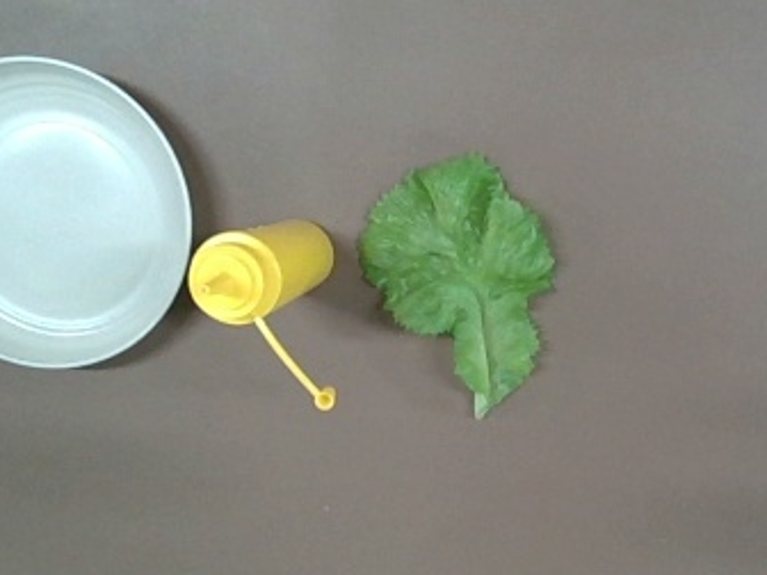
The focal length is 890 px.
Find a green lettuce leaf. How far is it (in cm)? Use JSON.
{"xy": [459, 258], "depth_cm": 56.9}
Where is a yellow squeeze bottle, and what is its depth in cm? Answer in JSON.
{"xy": [256, 270], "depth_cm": 43.6}
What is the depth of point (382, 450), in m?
0.610
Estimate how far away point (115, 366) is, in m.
0.603
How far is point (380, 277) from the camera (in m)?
0.580
